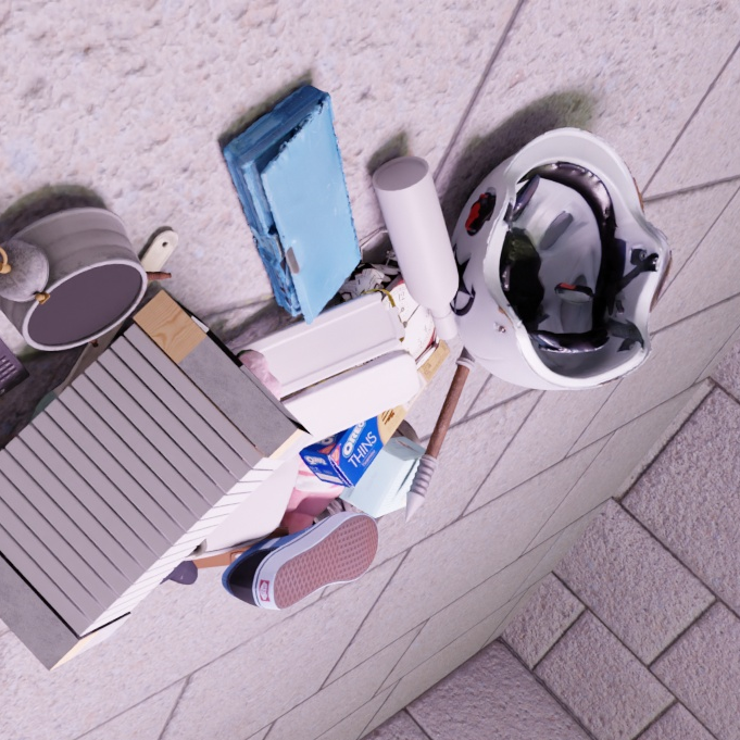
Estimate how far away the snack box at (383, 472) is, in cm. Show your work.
Endpoints: (420, 445), (362, 512)
Actual span ≈ 10.6 cm
Span in pixels = √((420 − 362)² + (512 − 445)²) = 89 px
Focal length ≈ 1000 px
Distance from the camera = focal length × actual span / span in pixels = 1000 × 10.6 / 89 = 119.1 cm
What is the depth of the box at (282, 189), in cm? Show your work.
Endpoints: (270, 109), (334, 298)
Actual span ≈ 16.4 cm
Span in pixels = √((334 − 270)² + (298 − 109)²) = 200 px
Distance from the camera = focal length × actual span / span in pixels = 1000 × 16.4 / 200 = 82.0 cm
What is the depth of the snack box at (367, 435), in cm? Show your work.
Endpoints: (293, 408), (447, 350)
Actual span ≈ 17.8 cm
Span in pixels = √((447 − 293)² + (408 − 350)²) = 165 px
Distance from the camera = focal length × actual span / span in pixels = 1000 × 17.8 / 165 = 107.9 cm
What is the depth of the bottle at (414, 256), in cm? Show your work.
Endpoints: (394, 158), (454, 338)
Actual span ≈ 17.9 cm
Span in pixels = √((454 − 394)² + (338 − 158)²) = 190 px
Distance from the camera = focal length × actual span / span in pixels = 1000 × 17.9 / 190 = 94.2 cm
